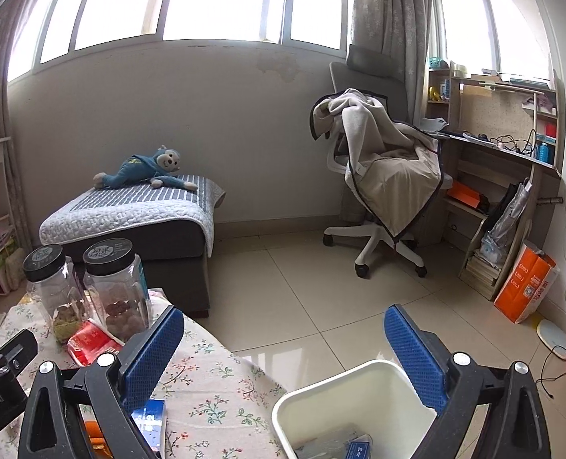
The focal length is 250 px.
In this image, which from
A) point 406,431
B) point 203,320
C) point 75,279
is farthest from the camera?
point 203,320

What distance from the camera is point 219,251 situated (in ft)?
3.92

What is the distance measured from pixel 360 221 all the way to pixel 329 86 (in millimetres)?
831

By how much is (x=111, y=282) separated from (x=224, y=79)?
1082mm

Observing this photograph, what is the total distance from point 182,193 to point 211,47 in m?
0.81

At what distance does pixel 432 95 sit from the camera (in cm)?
133.4

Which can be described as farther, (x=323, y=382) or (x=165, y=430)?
(x=323, y=382)

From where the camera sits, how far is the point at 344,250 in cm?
128.4

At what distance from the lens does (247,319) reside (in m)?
0.79

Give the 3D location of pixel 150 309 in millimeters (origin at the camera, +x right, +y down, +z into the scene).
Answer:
(-251, 149, 404)

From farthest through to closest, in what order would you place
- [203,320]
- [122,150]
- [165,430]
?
1. [122,150]
2. [203,320]
3. [165,430]

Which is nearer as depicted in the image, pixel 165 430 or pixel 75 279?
pixel 165 430

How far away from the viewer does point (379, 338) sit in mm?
721

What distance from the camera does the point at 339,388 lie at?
0.32m

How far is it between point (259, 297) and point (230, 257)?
1.054ft

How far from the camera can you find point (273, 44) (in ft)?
3.33

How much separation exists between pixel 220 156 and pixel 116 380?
1.21 metres

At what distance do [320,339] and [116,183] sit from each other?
3.004ft

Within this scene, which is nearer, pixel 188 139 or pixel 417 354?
pixel 417 354

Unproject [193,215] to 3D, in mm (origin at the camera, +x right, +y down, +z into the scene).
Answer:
(-234, -39, 615)

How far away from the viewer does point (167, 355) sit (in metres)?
0.09

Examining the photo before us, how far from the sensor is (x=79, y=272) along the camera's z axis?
0.54 metres

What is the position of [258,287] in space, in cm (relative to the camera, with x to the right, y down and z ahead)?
(-9.8, 22.7, 95.6)
